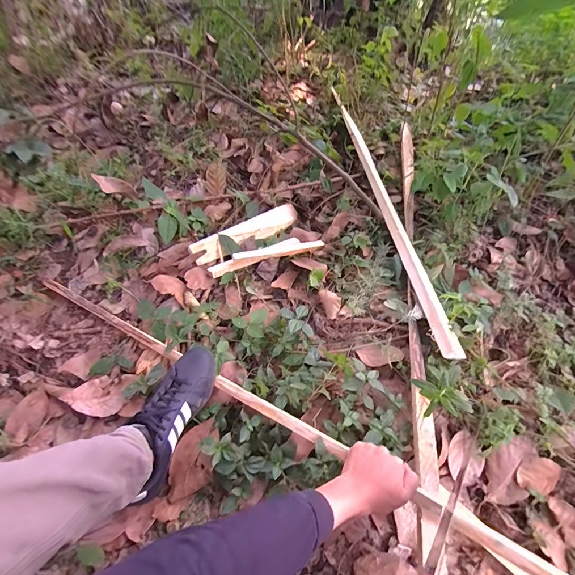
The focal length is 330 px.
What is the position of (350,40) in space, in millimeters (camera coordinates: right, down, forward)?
(274, -1080, 1446)

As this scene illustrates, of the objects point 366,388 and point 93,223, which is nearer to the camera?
point 366,388

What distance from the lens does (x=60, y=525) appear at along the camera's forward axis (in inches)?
12.88

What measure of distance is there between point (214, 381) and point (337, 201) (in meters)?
0.606

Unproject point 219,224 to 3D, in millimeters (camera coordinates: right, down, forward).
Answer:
(-195, -182, 949)

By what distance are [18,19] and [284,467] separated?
1.941 metres

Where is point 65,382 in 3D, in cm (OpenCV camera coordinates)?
(-47.5, 20.3, 70.6)

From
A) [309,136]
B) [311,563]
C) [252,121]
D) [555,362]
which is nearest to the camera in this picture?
[311,563]

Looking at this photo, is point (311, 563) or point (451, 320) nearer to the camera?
point (311, 563)

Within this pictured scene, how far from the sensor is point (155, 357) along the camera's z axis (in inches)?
28.31

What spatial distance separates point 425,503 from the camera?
19.30 inches

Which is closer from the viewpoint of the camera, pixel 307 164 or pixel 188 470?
pixel 188 470

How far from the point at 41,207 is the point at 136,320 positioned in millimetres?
479

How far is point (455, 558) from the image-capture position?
540 millimetres

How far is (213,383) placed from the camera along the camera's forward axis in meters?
0.649

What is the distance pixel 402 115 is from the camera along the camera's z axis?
1407 millimetres

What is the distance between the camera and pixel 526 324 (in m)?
0.757

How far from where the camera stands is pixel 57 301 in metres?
0.828

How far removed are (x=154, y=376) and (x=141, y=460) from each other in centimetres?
20.5

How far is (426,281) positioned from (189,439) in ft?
1.968

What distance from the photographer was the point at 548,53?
154.1cm

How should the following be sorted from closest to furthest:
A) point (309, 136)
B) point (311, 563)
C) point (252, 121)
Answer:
point (311, 563) → point (309, 136) → point (252, 121)

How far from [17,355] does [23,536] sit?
566mm
